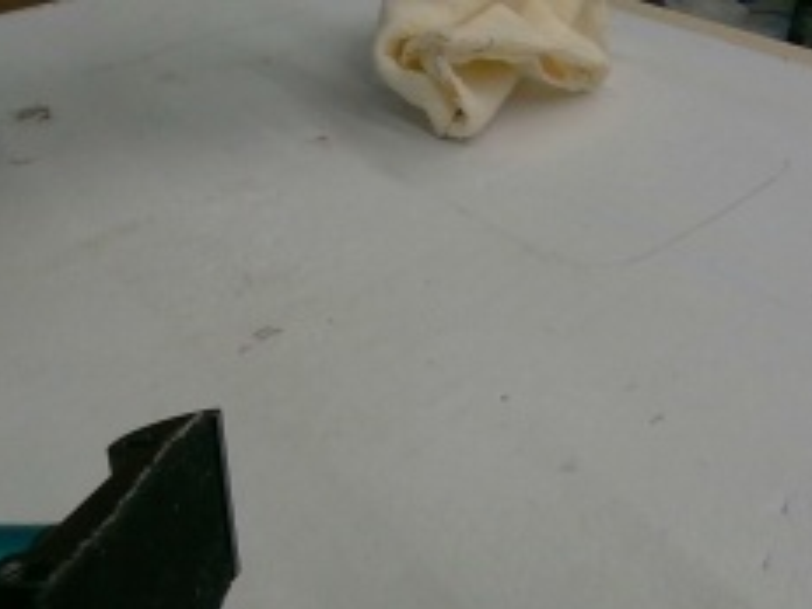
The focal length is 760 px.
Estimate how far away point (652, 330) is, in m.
0.245
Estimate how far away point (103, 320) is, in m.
0.256
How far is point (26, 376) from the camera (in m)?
0.236
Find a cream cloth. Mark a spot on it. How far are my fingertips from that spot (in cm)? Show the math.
Where the fingertips would meet: pixel (517, 463), depth: about 11.2 cm
Cream cloth: pixel (460, 47), depth: about 32.6 cm
Forward = object depth - fingertip depth = 32.6 - 11.2 = 21.4 cm
Right of the fingertips: about -0.8 cm
Down from the fingertips: about -16.7 cm
Total distance = sqrt(forward^2 + right^2 + down^2) = sqrt(21.4^2 + (-0.8)^2 + (-16.7)^2) = 27.2 cm
